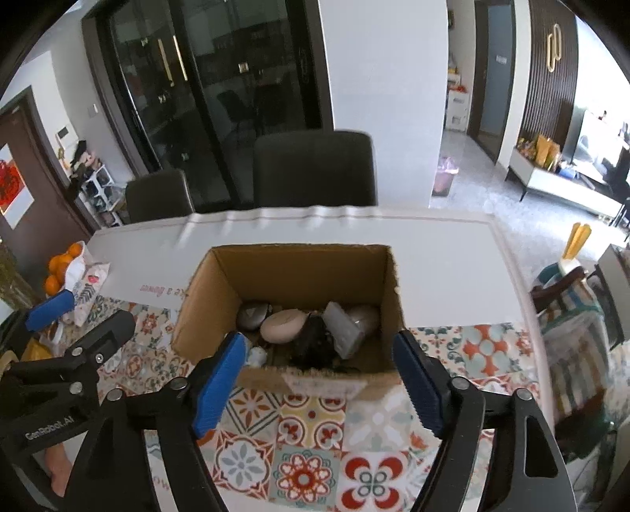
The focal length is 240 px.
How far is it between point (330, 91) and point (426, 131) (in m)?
0.532

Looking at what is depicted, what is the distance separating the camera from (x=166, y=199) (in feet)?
2.066

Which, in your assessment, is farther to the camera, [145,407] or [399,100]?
[399,100]

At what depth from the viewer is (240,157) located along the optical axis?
4.542ft

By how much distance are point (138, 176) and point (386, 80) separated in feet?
5.893

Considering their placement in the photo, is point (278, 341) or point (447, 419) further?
point (278, 341)

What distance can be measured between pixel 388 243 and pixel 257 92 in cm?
118.9

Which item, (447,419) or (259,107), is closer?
(447,419)

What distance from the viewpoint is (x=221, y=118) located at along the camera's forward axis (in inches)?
45.66

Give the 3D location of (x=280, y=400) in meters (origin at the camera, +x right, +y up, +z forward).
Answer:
(-0.053, -0.180, 0.302)

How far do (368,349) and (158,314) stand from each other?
40.8cm

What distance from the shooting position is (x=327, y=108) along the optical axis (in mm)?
1002

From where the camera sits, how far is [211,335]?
0.289 m

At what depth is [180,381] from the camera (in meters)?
0.076

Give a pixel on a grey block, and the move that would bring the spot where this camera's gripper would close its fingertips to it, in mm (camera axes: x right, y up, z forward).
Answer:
[343,330], offset (31, -38, 174)

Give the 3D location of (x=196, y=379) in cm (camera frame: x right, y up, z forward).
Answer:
(-4.8, -4.2, 8.0)

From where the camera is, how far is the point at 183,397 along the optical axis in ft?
0.227

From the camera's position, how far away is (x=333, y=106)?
1.001 m
